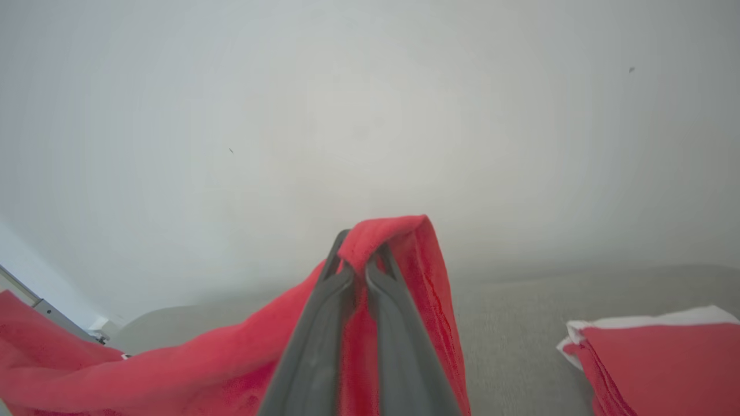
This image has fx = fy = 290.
The image puts the point at 491,74 at a depth of 37 cm.
The depth at the point at 362,153 is 46 cm.
The depth of the point at 150,39 is 42 cm.
The depth at the point at 145,30 is 41 cm.
